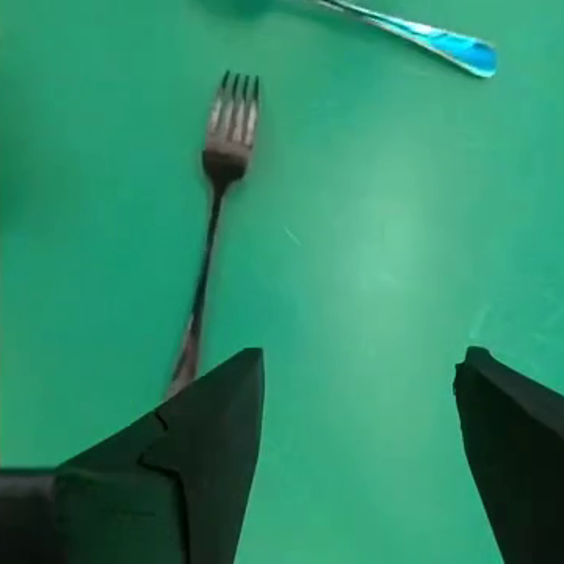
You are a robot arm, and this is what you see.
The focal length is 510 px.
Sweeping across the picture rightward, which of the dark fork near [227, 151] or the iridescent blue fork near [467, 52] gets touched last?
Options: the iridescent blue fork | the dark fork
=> the iridescent blue fork
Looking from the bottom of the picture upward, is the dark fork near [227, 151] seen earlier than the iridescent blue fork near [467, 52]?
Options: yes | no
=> yes
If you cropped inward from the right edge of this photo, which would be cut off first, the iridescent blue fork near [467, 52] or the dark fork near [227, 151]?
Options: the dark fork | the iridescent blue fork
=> the iridescent blue fork
